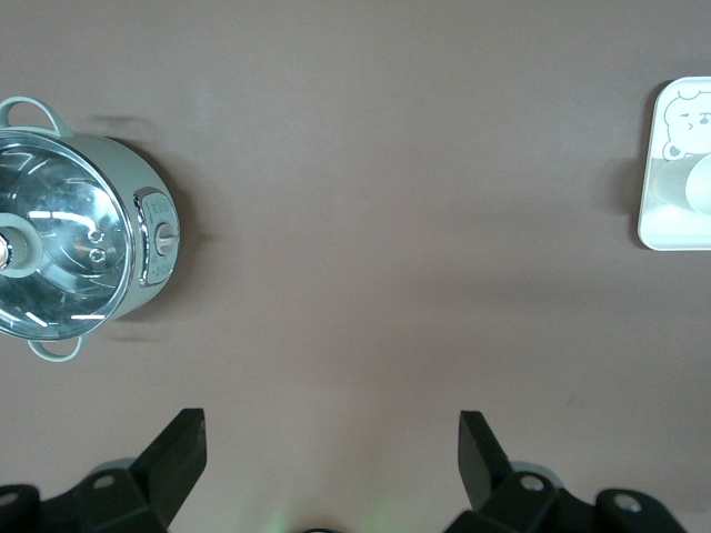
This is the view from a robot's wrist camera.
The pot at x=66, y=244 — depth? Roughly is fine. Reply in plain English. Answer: About 55cm.
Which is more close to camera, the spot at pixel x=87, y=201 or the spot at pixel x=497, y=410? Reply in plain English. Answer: The spot at pixel x=87, y=201, by the look of it.
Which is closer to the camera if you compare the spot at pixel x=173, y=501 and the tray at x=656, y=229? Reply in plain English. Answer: the spot at pixel x=173, y=501
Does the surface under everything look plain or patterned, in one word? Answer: Plain
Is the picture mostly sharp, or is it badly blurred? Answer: Mostly sharp
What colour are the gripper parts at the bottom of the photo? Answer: Black
